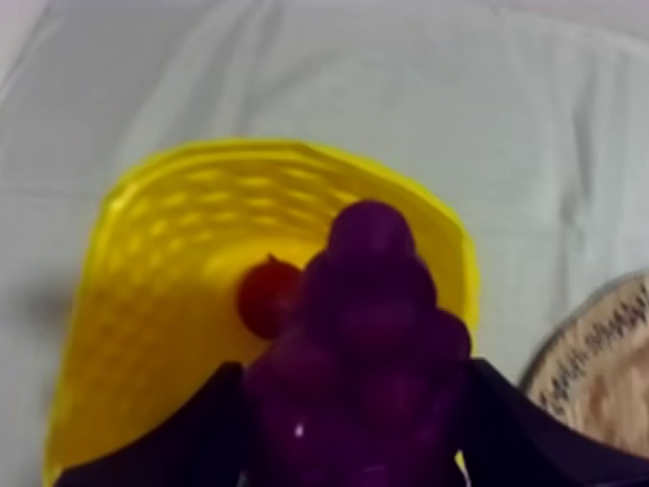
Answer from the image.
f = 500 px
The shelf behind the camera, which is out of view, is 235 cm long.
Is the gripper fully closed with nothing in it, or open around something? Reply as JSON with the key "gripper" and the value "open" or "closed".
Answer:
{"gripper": "open"}
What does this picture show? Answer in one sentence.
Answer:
A dark gripper holds a bunch of purple grapes over a yellow basket with a small red item inside, on a pale cloth beside a patterned round object.
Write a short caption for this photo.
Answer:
Purple grapes held over a yellow basket
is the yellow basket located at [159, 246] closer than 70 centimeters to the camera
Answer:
yep
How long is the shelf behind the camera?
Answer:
235 cm
